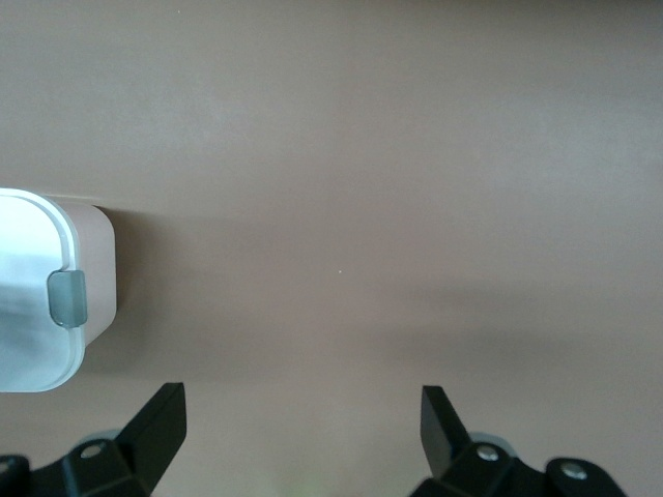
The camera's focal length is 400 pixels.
<question>Where is the lid left-right relative to the gripper fingers, and how far? A rough figure will do. Write numbers in words.</question>
<answer>left three hundred six millimetres</answer>
<question>how much further forward from the jaw tips to the lid
A rough figure will do. Write numbers in words.</question>
<answer>two hundred seventy-six millimetres</answer>
